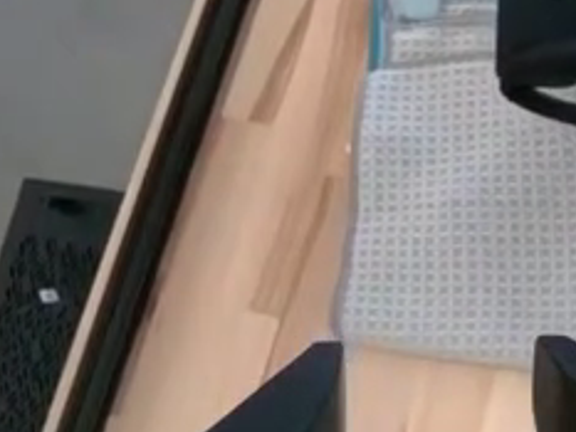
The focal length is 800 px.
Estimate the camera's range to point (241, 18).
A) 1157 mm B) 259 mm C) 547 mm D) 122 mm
C
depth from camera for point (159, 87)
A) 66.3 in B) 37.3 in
A
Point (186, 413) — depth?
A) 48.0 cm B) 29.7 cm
A
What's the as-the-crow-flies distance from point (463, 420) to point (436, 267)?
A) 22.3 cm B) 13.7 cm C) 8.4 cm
C
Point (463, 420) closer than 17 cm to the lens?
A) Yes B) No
B
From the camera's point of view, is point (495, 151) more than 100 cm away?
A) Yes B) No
B
